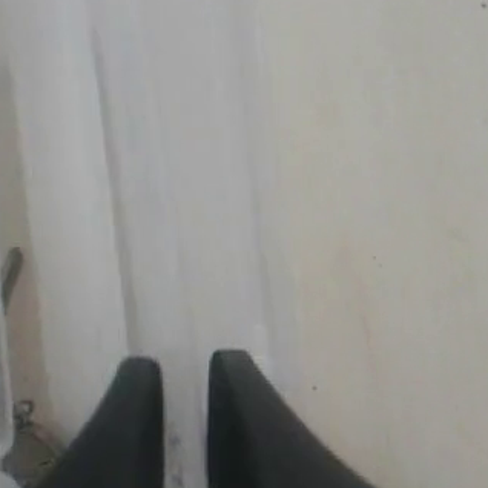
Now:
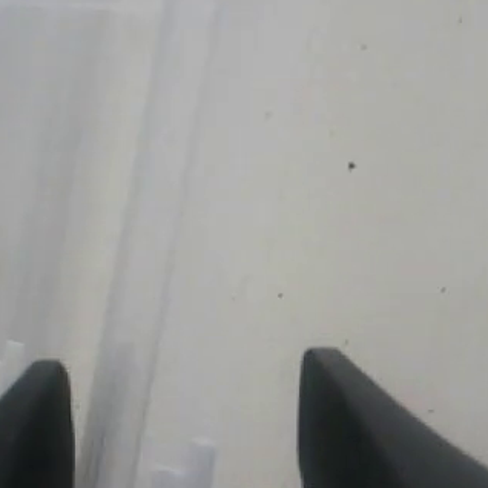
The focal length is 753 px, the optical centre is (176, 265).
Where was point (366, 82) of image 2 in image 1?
out of view
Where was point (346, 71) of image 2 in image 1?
out of view
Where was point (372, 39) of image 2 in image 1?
out of view
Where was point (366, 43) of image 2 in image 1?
out of view
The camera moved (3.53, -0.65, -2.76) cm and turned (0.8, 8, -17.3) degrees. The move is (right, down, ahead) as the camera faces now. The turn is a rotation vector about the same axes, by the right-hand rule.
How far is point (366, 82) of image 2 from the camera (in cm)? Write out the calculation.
Same point in image 1: out of view, so can't triangulate
Estimated depth ≈ 25.0 cm
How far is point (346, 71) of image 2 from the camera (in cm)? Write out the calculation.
Same point in image 1: out of view, so can't triangulate
Estimated depth ≈ 25.3 cm
